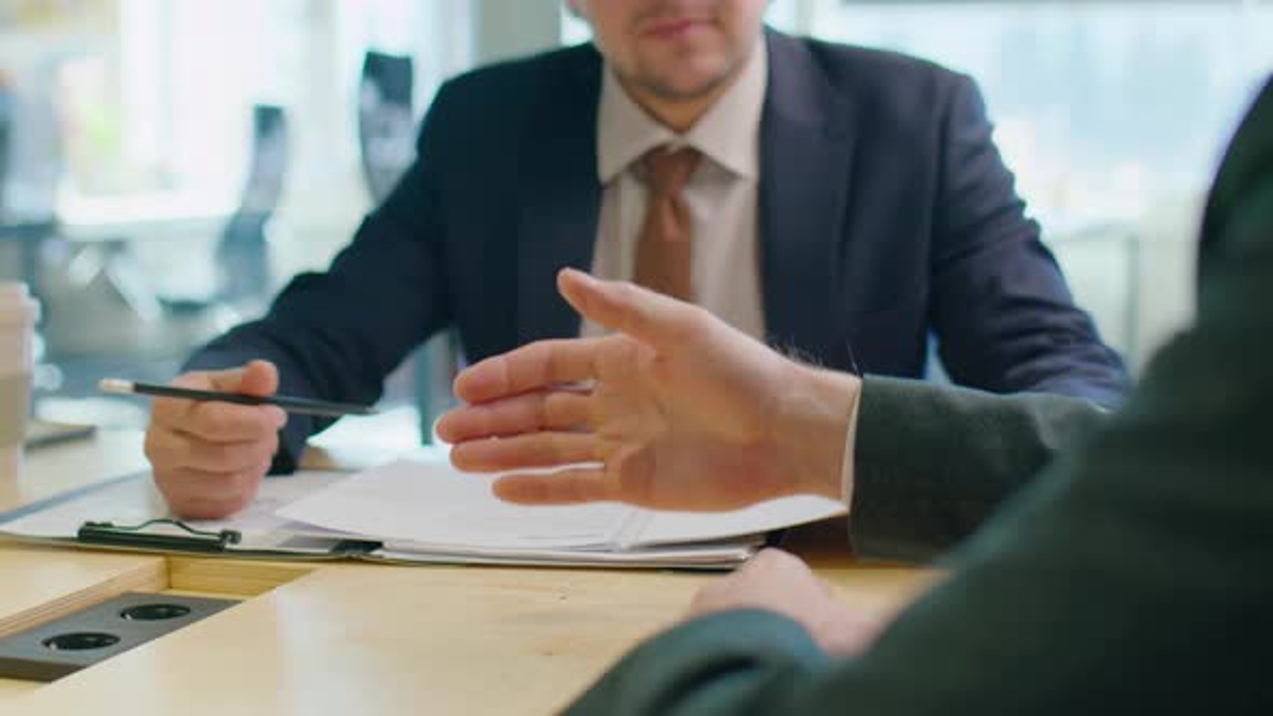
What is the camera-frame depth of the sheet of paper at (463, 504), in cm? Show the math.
Opposite edges: (315, 491), (642, 524)
True size parallel to the image plane ≈ 26.6 cm
Apparent size = √((642 − 315)² + (524 − 491)²) = 329 px
Focal length ≈ 1410 px
Depth = focal length × true size / apparent size = 1410 × 26.6 / 329 = 114.0 cm
